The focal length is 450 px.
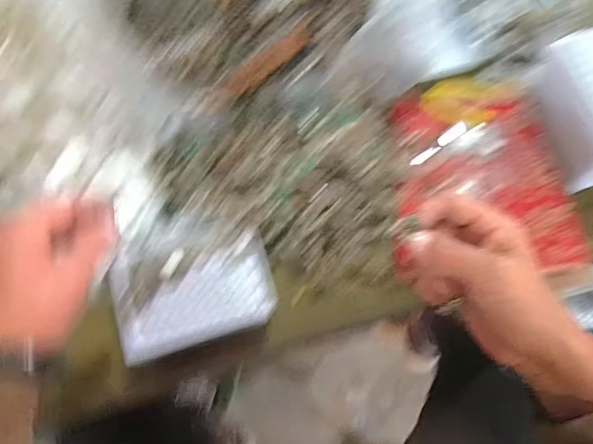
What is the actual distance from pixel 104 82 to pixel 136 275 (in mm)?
197

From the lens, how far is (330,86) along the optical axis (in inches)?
17.61

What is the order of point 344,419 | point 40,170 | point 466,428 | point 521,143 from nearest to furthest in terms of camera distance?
point 40,170
point 521,143
point 466,428
point 344,419

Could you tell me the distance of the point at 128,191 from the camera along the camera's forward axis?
0.445 m

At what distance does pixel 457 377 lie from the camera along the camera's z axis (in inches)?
21.22

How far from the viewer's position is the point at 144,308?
1.339 feet

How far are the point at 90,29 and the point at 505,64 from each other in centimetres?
44.1

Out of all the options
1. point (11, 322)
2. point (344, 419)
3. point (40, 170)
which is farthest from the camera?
point (344, 419)

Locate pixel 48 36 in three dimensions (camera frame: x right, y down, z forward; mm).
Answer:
(-244, -182, 445)

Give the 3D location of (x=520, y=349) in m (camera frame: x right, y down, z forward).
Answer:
(0.140, 0.080, 0.282)

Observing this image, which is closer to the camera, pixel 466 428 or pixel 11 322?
pixel 11 322

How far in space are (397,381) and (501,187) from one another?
0.708 m

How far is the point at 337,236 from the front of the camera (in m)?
0.441

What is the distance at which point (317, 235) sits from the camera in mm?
439

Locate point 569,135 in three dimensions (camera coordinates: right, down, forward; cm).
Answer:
(27.8, -8.9, 46.1)

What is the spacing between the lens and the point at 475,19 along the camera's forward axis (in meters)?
0.503

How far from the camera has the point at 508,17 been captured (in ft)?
1.639

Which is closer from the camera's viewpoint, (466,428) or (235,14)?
(235,14)

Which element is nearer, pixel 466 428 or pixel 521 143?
pixel 521 143

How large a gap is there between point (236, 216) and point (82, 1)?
9.59 inches

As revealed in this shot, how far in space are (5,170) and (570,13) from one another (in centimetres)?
62.0

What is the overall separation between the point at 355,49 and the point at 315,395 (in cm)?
77.6

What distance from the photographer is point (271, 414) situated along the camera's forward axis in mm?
969
